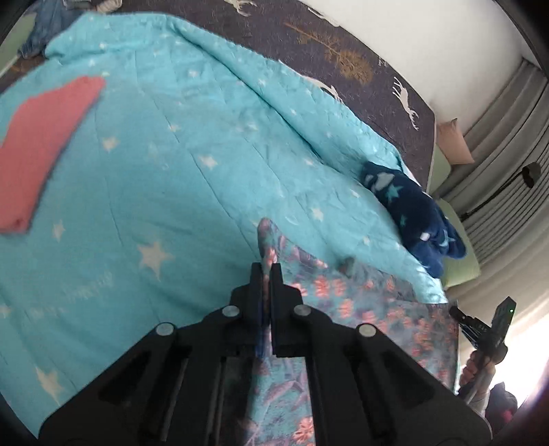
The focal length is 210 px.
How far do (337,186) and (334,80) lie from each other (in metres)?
0.587

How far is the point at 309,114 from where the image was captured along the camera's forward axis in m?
0.525

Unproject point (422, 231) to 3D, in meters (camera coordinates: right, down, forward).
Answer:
(0.296, 0.026, 0.319)

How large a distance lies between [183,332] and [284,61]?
776mm

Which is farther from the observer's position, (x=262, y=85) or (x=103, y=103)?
(x=262, y=85)

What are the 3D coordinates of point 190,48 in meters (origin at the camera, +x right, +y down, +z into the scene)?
(-0.211, -0.470, 0.421)

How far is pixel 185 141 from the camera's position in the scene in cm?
22.0

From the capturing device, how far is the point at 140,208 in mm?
152

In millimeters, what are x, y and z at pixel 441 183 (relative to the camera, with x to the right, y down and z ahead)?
(1210, -230, 1066)

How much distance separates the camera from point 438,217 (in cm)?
31.3

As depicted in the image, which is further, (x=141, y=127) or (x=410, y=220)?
(x=410, y=220)

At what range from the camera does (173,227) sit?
154 millimetres

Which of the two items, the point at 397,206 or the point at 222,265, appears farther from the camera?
the point at 397,206

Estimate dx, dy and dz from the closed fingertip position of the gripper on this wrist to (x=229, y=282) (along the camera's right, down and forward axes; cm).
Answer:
(-2.6, 1.3, 1.6)

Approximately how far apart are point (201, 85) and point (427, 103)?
4.225ft

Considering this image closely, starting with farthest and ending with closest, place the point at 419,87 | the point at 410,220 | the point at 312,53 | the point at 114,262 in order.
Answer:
the point at 419,87
the point at 312,53
the point at 410,220
the point at 114,262

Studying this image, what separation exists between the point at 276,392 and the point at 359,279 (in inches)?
6.04

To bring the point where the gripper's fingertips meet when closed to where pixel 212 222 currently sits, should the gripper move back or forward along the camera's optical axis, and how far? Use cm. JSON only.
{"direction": "forward", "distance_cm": 4.1}

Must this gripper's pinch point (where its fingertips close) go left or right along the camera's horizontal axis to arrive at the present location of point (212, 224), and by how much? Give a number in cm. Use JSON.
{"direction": "left", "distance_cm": 4.3}

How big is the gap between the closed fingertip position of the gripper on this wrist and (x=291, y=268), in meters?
0.054

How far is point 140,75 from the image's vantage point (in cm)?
33.8

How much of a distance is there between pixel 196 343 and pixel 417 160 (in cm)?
115.3

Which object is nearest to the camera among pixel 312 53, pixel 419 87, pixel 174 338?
pixel 174 338

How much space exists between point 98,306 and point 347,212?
12.16 inches

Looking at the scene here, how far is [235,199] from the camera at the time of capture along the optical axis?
19.8 centimetres

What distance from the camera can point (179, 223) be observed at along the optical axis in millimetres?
159

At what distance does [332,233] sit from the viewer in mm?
241
